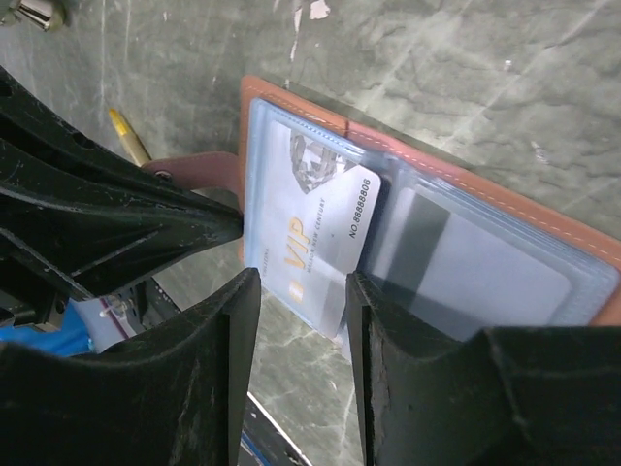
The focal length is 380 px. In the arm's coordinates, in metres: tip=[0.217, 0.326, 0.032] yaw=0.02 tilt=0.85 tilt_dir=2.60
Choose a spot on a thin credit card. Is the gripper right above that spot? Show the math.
Thin credit card: at (309, 230)
Where the gripper would land: (329, 262)
Offset right in the picture ≈ -0.012 m
Offset up in the picture ≈ 0.011 m
Picture right, in the arm's axes = (cos(yaw), sin(yaw)) = (cos(0.02), sin(0.02)) = (1.000, 0.020)
Picture up, in the arm's axes = (-sin(yaw), cos(yaw)) = (-0.020, 1.000)
Move = offset right × picture right + offset up × picture up = -0.012 × (1.000, 0.020) + 0.011 × (-0.020, 1.000) = (-0.012, 0.011) m
Goal = tip + move = (0.217, 0.326) + (-0.012, 0.011) = (0.205, 0.337) m
Distance to move = √((-0.012)² + 0.011²) = 0.016 m
Lined up (within 0.02 m)? 0.016 < 0.02, so yes
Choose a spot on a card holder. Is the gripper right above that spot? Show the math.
Card holder: at (576, 259)
Where the gripper would land: (329, 262)
Offset right in the picture ≈ 0.080 m
Offset up in the picture ≈ 0.032 m
Picture right, in the arm's axes = (cos(yaw), sin(yaw)) = (cos(0.02), sin(0.02)) = (1.000, 0.020)
Picture up, in the arm's axes = (-sin(yaw), cos(yaw)) = (-0.020, 1.000)
Move = offset right × picture right + offset up × picture up = 0.080 × (1.000, 0.020) + 0.032 × (-0.020, 1.000) = (0.079, 0.034) m
Goal = tip + move = (0.217, 0.326) + (0.079, 0.034) = (0.296, 0.360) m
Distance to move = √(0.079² + 0.034²) = 0.086 m
Lined up (within 0.02 m)? 0.086 ≥ 0.02, so no
